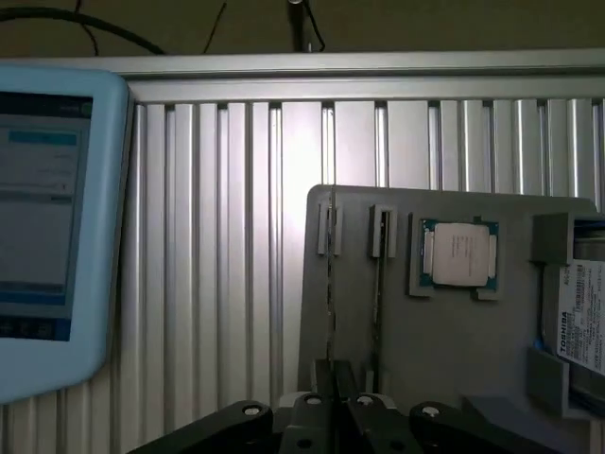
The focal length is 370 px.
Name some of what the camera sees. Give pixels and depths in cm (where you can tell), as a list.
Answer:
- pale blue tablet (46, 237): 24.6 cm
- ram (331, 284)
- processor chip (459, 253): 25.0 cm
- hard drive (580, 322): 21.6 cm
- grey parts tray (454, 332): 26.1 cm

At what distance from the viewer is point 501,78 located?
278 millimetres

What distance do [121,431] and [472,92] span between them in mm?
363

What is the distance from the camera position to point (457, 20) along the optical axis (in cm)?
117.6

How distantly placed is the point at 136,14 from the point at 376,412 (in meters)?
1.447

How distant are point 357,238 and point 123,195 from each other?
0.552ft

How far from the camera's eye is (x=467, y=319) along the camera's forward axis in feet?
0.857

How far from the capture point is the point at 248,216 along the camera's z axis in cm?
27.9

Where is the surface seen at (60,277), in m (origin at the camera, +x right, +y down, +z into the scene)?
(-0.159, 0.030, 0.243)

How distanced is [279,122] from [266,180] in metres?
0.046

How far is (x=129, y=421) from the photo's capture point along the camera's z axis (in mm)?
272

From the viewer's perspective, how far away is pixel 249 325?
275 mm

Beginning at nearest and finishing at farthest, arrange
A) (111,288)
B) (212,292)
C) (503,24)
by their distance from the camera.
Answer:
(111,288)
(212,292)
(503,24)

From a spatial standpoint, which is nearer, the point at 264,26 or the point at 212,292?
the point at 212,292

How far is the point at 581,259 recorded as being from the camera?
0.719ft

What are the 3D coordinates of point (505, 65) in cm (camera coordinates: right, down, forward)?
(15.2, -12.4, 27.5)

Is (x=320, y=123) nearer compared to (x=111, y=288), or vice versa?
(x=111, y=288)

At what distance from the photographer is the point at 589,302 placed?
210 mm
